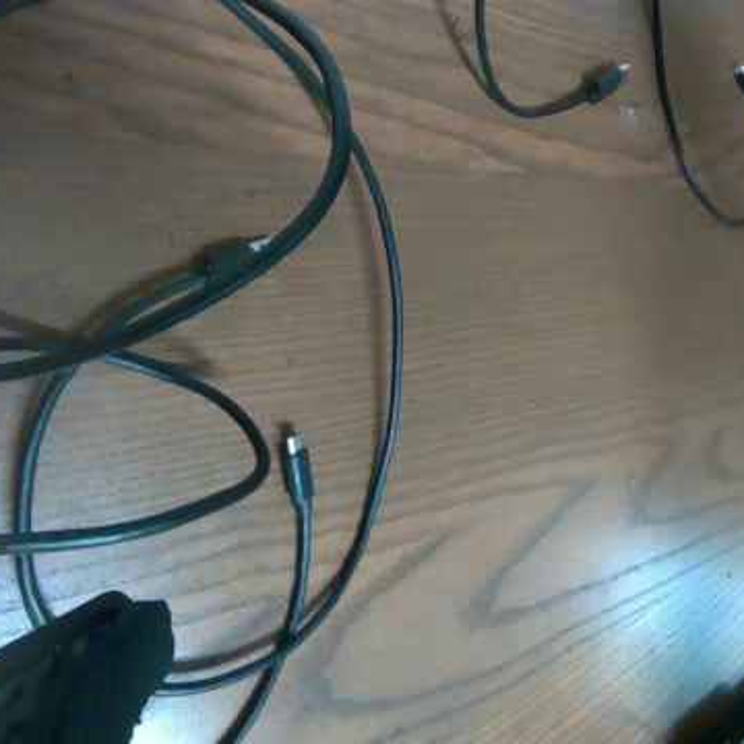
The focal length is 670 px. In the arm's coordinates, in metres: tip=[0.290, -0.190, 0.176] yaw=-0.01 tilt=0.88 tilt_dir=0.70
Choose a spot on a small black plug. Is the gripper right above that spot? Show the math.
Small black plug: at (604, 81)
Spot straight below the gripper: (104, 494)
Gap right in the picture ≈ 0.263 m
Gap up in the picture ≈ 0.237 m
Picture right, in the arm's axes = (cos(yaw), sin(yaw)) = (cos(-0.01), sin(-0.01)) = (1.000, -0.010)
Picture up, in the arm's axes = (-sin(yaw), cos(yaw)) = (0.010, 1.000)
Move = gap right × picture right + gap up × picture up = 0.263 × (1.000, -0.010) + 0.237 × (0.010, 1.000) = (0.265, 0.234) m
New position = tip + move = (0.290, -0.190) + (0.265, 0.234) = (0.555, 0.044) m
Length of the move = √(0.265² + 0.234²) = 0.354 m
Lined up (within 0.02 m)? 0.354 ≥ 0.02, so no
